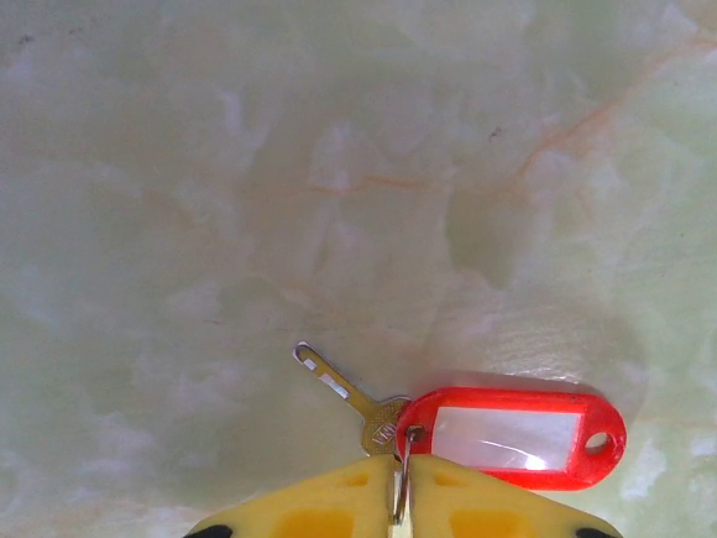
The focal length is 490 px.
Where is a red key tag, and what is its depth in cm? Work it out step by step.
Pixel: (534, 439)
Edges: (397, 432), (625, 445)
Size in the image = sqrt((625 - 397)**2 + (445 - 432)**2) = 228 px
True size ~ 4.9 cm
Distance from the camera = focal length * true size / size in the image = 490 * 4.9 / 228 = 10.5 cm
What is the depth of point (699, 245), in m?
0.096
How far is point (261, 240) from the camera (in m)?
0.093
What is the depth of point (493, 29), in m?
0.086
